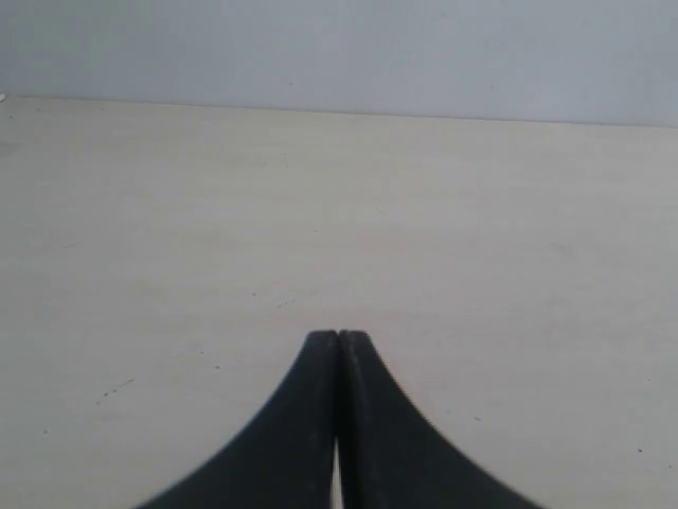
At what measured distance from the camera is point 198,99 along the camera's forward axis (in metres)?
0.646

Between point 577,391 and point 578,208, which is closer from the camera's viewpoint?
point 577,391

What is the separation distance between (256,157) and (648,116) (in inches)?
19.92

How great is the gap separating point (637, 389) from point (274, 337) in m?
0.234

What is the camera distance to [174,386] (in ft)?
1.037

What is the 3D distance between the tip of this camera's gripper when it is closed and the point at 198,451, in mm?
201

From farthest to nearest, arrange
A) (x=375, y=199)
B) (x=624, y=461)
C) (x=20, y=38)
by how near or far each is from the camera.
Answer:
1. (x=20, y=38)
2. (x=375, y=199)
3. (x=624, y=461)

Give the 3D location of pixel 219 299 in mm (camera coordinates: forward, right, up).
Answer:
(378, -84, -50)

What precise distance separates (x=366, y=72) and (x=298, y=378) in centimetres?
58.0

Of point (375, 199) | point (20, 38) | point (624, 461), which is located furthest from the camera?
point (20, 38)

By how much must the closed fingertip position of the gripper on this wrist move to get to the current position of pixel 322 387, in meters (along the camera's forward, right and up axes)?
(-0.030, -0.004, 0.005)

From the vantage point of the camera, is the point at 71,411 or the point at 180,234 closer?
the point at 71,411

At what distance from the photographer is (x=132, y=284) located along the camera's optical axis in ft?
1.265

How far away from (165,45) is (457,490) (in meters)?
0.628

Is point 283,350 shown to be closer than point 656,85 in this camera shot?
Yes

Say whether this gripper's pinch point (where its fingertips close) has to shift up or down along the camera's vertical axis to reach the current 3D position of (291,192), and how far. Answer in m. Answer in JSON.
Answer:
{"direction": "up", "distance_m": 0.069}

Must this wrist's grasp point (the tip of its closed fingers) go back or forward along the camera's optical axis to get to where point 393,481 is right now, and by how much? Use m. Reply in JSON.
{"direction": "back", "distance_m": 0.056}

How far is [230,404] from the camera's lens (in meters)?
0.308

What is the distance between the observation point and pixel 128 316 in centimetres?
36.0

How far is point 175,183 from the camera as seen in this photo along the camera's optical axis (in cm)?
50.1

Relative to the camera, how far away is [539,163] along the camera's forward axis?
576 mm

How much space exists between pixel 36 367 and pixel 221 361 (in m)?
0.111

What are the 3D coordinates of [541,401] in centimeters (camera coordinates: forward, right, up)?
(32.2, 12.6, -10.4)

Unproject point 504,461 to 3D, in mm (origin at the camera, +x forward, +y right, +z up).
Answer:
(288, 92, -126)

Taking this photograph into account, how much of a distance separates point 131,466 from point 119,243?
0.199 meters

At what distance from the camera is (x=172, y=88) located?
0.636m

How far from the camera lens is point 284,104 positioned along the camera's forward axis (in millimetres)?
653
